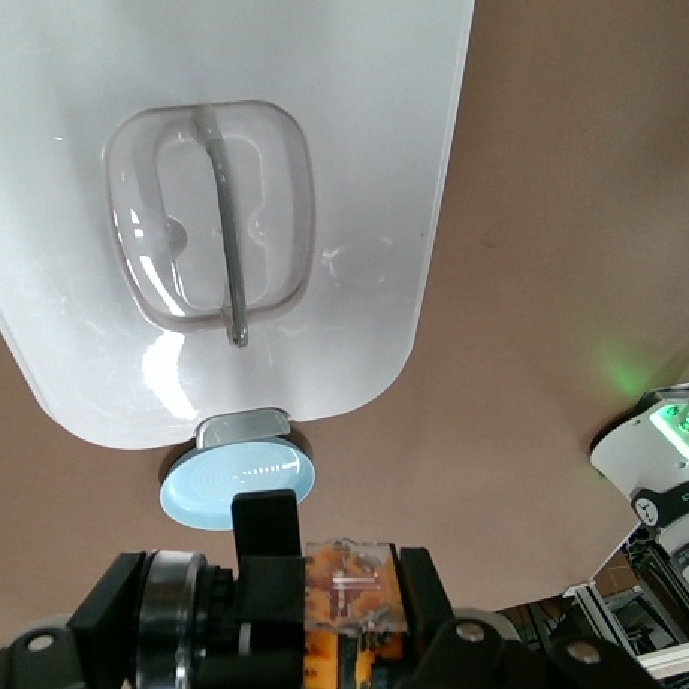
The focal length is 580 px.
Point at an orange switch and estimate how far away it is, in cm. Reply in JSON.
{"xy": [344, 600], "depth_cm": 13.7}
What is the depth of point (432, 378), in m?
0.650
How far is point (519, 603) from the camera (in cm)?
127.1
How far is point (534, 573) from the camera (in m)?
1.158
